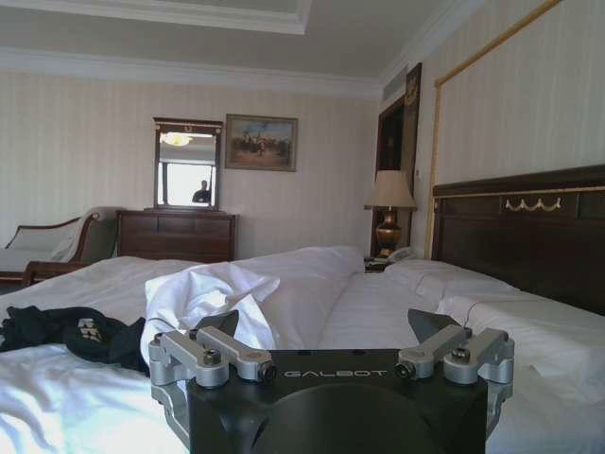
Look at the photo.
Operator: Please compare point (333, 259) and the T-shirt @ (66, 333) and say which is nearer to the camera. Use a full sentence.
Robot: In the depth comparison of point (333, 259) and the T-shirt @ (66, 333), the closer one is the T-shirt @ (66, 333).
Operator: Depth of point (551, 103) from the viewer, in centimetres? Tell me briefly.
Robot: Point (551, 103) appears at a camera distance of 161.6 cm.
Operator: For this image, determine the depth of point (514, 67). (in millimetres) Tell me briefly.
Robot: From the lens, point (514, 67) is about 1878 mm away.
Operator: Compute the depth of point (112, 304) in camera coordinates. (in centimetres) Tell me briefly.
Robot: The distance from the camera to point (112, 304) is 127.9 cm.
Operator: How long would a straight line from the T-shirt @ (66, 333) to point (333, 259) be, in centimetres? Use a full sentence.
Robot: The Euclidean distance from the T-shirt @ (66, 333) to point (333, 259) measures 109.6 cm.
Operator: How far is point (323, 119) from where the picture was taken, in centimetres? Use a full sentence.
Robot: Seen from the camera, point (323, 119) lies at a depth of 414.4 cm.
